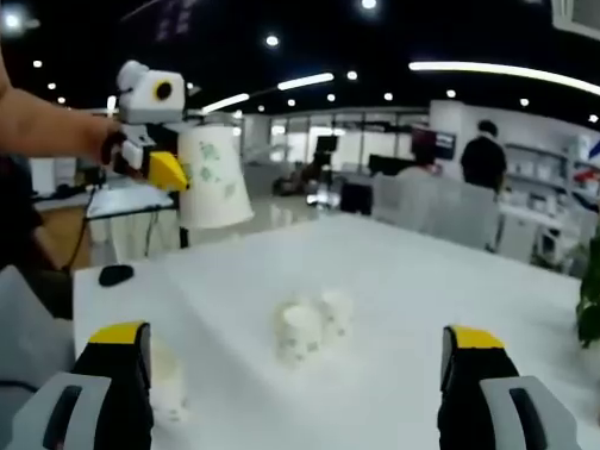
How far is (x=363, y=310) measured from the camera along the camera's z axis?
1.588 ft

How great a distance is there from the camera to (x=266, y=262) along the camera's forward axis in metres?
0.68

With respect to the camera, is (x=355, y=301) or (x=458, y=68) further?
(x=458, y=68)

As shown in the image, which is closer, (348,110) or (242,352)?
(242,352)

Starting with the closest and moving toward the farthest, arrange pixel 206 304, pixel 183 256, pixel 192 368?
pixel 192 368, pixel 206 304, pixel 183 256

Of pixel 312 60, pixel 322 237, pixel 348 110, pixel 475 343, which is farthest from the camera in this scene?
pixel 348 110

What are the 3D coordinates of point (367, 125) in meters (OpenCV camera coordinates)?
(1.580, -2.303, 5.416)

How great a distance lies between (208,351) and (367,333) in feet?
0.88

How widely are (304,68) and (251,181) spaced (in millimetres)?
2673

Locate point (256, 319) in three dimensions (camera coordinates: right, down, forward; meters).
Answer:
(-0.078, 0.173, 0.434)

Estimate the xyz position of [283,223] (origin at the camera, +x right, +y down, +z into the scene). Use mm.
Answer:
(-252, -28, 3982)

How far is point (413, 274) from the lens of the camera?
0.65 meters

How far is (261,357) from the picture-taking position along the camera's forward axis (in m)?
0.34

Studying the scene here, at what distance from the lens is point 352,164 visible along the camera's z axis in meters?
5.70

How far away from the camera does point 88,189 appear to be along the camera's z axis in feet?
5.06

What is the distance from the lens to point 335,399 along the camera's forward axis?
10.66 inches

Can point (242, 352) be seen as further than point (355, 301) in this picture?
No

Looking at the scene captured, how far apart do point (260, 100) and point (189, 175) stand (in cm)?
612.8

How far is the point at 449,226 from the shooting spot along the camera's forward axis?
0.97 m

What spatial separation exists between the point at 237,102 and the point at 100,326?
19.979 feet

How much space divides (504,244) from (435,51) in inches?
104.54

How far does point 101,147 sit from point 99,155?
0.045 feet

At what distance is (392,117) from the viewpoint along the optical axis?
16.711ft
